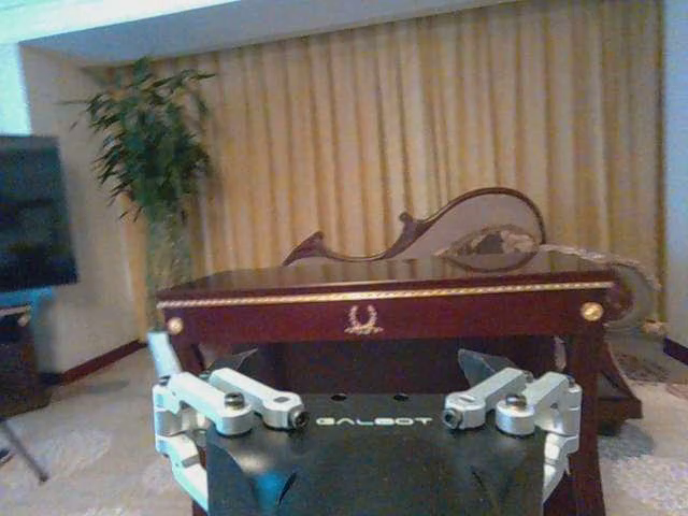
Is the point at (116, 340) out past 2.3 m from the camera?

Yes

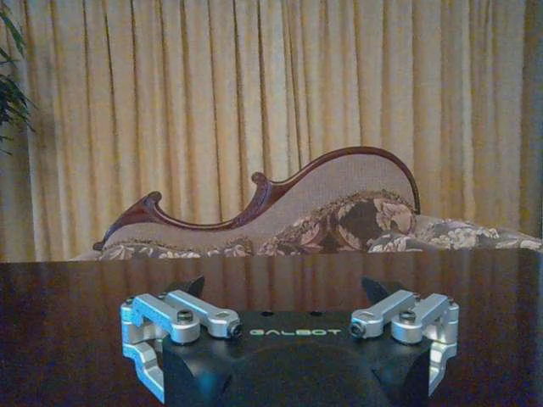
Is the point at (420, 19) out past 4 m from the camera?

No

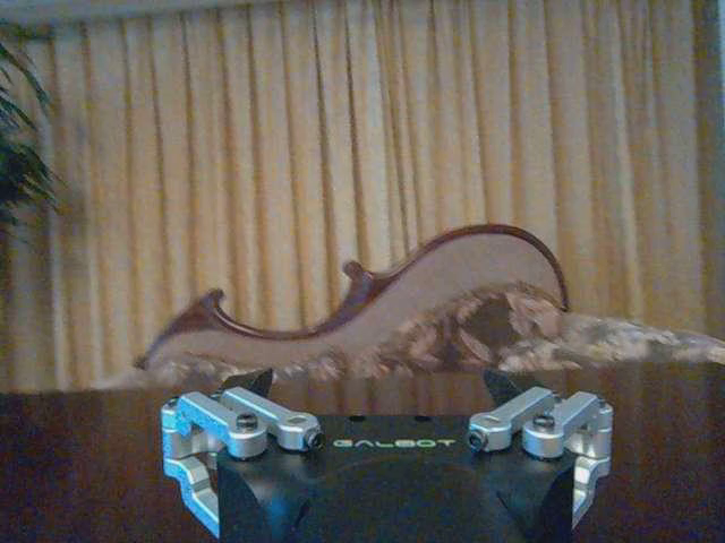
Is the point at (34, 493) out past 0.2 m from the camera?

Yes

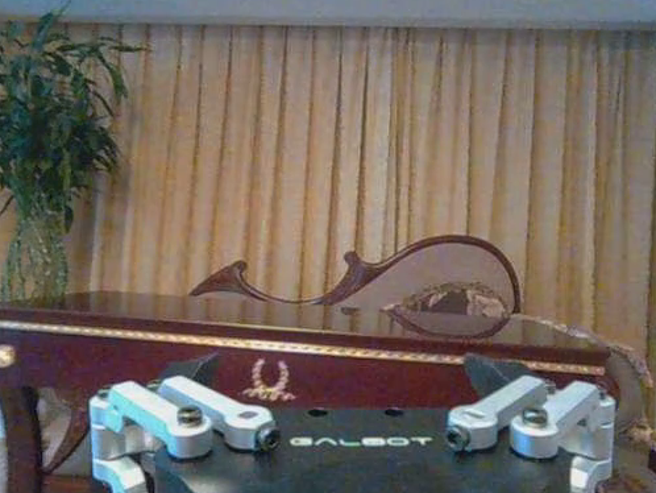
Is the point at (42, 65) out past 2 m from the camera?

Yes

